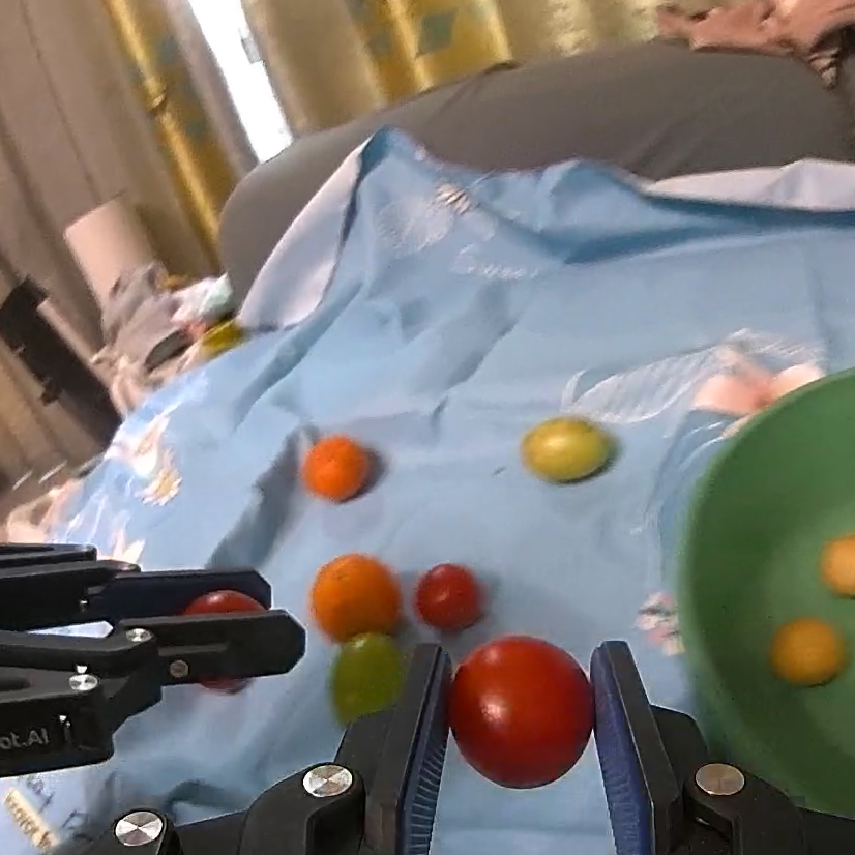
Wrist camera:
If the green fruit at (566, 446) had to be moved to sit on the centre marker, should it go right or left?

Left.

In which direction, left or right, would the green fruit at (566, 446) travel across the frame if it were brought toward the middle?

Left.

